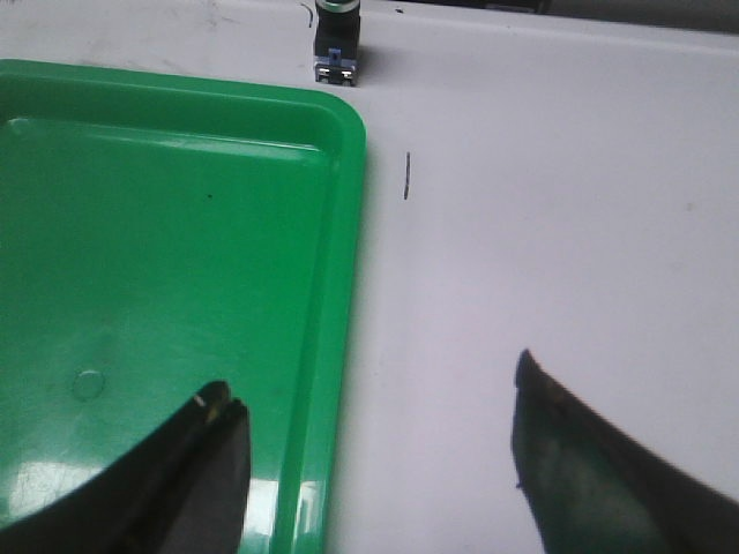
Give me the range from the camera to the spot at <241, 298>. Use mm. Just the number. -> 328
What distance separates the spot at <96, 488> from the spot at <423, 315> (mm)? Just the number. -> 266
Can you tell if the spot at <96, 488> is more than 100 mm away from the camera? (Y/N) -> N
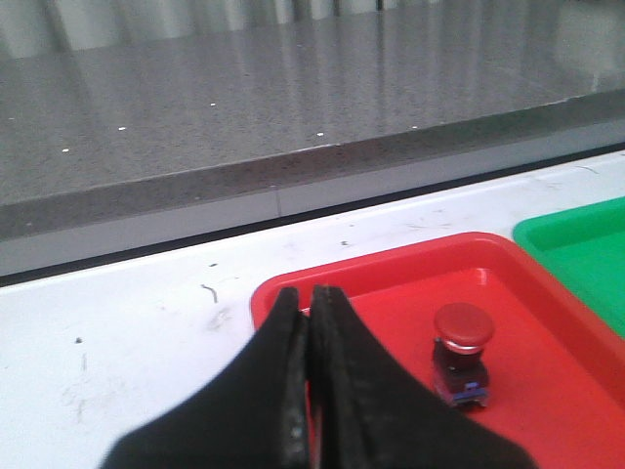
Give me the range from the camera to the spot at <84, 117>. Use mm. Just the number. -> 653
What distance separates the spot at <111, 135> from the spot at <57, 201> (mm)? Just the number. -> 140
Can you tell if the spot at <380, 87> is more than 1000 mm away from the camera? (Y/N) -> N
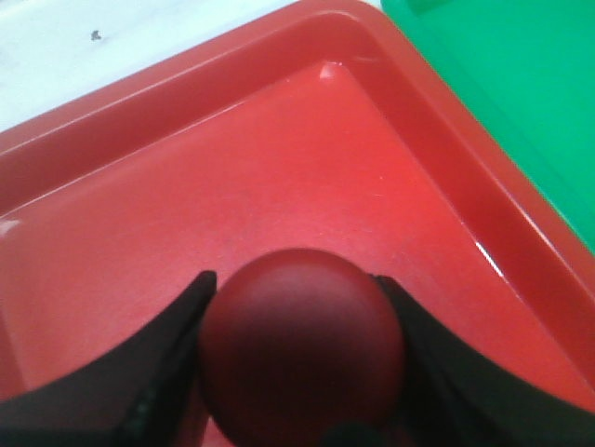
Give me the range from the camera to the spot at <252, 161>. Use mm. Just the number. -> 246
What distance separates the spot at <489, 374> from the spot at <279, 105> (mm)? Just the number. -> 208
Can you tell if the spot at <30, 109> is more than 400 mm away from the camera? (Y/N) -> N
